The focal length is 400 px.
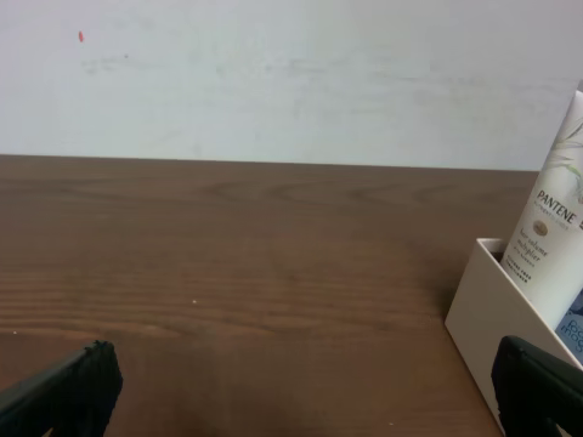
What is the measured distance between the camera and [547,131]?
2.114 feet

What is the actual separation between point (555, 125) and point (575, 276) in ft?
1.693

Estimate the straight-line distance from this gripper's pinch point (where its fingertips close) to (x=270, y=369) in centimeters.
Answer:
21.3

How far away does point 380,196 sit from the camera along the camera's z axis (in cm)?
55.2

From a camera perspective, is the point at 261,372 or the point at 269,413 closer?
the point at 269,413

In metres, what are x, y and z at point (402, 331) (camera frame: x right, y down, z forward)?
(0.095, 0.097, 0.335)

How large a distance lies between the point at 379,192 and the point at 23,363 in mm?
447

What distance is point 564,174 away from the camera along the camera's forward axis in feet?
0.777

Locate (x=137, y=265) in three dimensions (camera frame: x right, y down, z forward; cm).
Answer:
(-15.0, 4.6, 38.6)

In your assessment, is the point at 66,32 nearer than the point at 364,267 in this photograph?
No

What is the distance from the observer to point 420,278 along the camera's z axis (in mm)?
400

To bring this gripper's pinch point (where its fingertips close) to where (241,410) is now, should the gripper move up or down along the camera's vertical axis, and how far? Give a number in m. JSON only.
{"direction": "down", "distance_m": 0.095}

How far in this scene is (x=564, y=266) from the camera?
237 millimetres

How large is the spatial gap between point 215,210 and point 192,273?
0.123m

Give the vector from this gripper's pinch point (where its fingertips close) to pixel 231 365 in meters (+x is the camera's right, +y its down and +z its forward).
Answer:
(-0.045, 0.076, 0.198)

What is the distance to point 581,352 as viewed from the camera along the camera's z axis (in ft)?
0.903

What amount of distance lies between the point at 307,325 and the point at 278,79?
1.215 feet

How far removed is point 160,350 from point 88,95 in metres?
0.413

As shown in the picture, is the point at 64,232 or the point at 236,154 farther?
the point at 236,154

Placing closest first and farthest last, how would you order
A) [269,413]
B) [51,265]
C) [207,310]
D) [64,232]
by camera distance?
[269,413], [207,310], [51,265], [64,232]

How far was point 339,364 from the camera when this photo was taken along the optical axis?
0.986 ft

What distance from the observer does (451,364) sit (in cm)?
30.8

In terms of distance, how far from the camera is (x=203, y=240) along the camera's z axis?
43.1 cm

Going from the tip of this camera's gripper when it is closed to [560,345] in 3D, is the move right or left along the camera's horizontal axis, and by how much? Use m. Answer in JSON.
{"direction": "right", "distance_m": 0.147}

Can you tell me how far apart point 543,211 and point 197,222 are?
345mm

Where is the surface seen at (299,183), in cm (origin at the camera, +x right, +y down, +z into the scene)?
(1.1, -5.0, 56.8)

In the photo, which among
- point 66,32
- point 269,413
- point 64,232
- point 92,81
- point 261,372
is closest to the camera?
point 269,413
